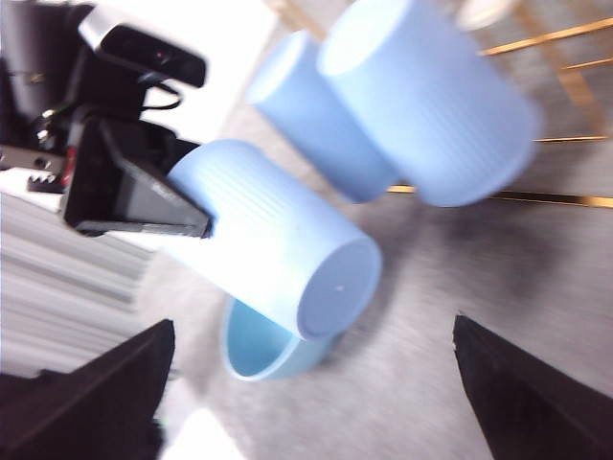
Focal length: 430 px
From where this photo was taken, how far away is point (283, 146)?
Approximately 60.7 cm.
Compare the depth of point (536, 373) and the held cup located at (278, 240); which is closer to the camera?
Point (536, 373).
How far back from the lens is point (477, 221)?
Approximately 29.6 cm.
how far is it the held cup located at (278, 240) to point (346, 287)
Approximately 4.8 cm.
